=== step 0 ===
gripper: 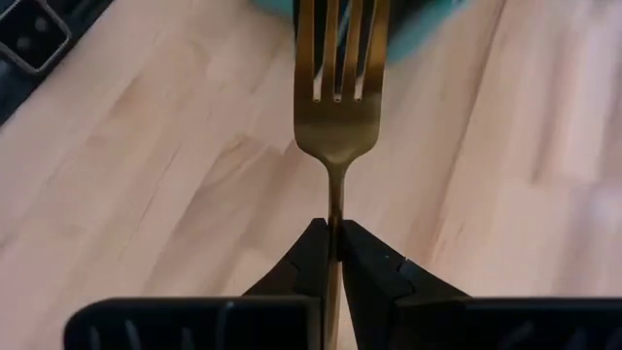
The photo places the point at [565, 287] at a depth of 0.259 m.
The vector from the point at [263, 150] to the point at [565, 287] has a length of 0.275 m.
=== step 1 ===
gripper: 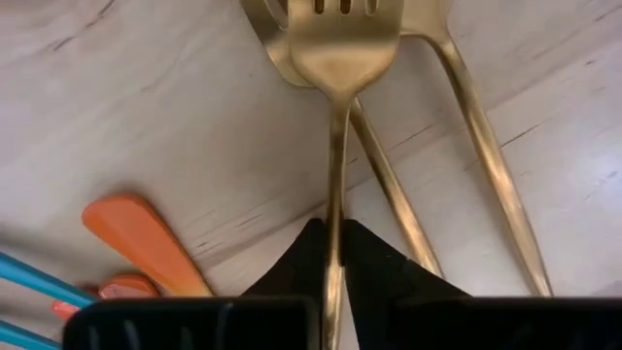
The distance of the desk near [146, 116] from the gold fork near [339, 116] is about 0.053 m.
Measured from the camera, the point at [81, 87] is 0.081 m away.
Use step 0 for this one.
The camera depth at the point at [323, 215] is 0.247 m.
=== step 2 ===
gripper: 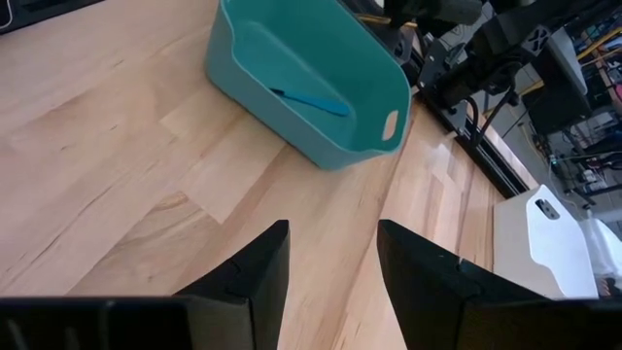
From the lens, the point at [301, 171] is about 0.322 m away.
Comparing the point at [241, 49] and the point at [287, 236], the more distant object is the point at [241, 49].
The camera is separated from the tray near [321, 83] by 0.394 m.
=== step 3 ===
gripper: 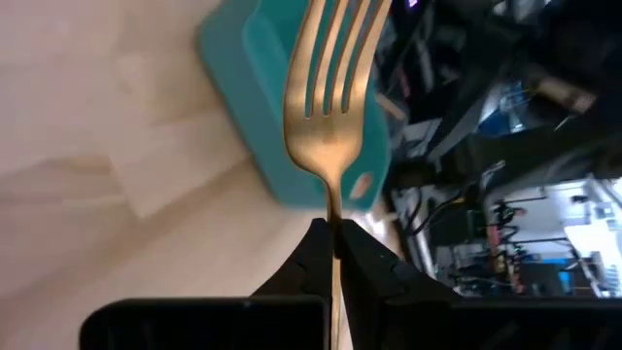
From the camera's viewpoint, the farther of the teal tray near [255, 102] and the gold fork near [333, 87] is the teal tray.
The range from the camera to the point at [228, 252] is 0.230 m.
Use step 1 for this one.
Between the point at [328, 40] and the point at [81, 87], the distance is 0.064 m.
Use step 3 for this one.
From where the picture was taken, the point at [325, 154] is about 0.106 m away.
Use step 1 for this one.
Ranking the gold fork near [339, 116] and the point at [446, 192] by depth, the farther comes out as the point at [446, 192].
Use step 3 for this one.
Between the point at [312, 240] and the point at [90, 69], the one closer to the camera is the point at [312, 240].
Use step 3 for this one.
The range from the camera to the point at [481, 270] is 4.049 m.
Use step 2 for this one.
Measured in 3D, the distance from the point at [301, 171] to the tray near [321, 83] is 0.136 m.
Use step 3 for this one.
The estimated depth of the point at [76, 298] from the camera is 0.145 m.
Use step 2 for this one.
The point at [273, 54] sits 0.361 m from the camera.
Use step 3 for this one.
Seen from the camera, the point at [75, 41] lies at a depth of 0.165 m.
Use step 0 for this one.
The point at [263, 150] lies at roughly 0.254 m from the camera.
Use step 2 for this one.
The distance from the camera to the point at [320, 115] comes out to 0.370 m.
